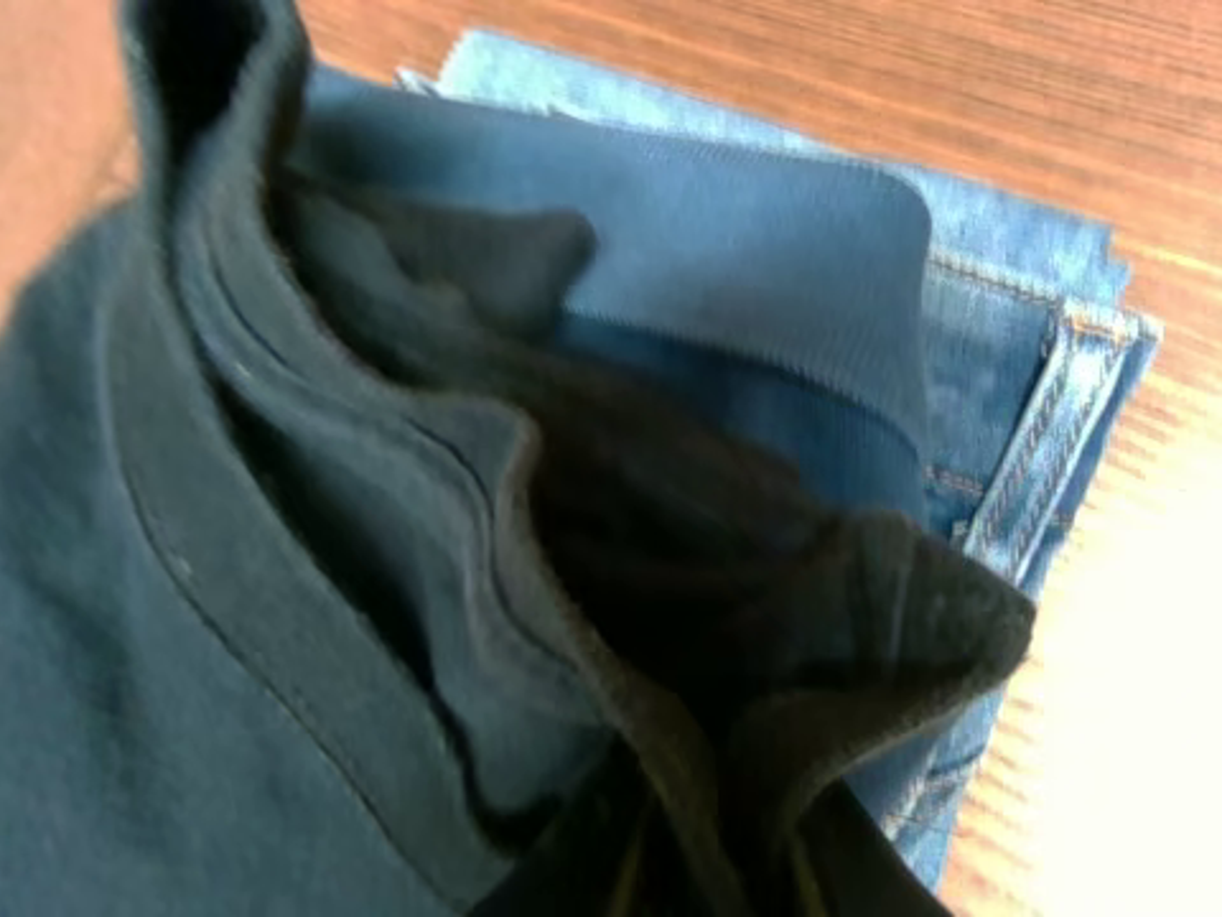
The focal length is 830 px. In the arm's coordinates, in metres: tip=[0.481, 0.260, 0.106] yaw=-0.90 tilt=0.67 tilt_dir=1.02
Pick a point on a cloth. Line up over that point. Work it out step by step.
Cloth: pixel (1037, 355)
Going straight down, the gripper lands at: (834, 674)
Error right in the picture ≈ 0.042 m
Error up in the picture ≈ 0.056 m
Picture right, in the arm's axes = (cos(yaw), sin(yaw)) = (cos(-0.90), sin(-0.90)) = (0.622, -0.783)
Picture up, in the arm's axes = (-sin(yaw), cos(yaw)) = (0.783, 0.622)
Move = error right × picture right + error up × picture up = 0.042 × (0.622, -0.783) + 0.056 × (0.783, 0.622) = (0.070, 0.002) m
Goal = tip + move = (0.481, 0.260) + (0.070, 0.002) = (0.551, 0.262) m
Distance to move = √(0.070² + 0.002²) = 0.070 m
Lined up before the move (within 0.02 m)? 0.070 ≥ 0.02, so no
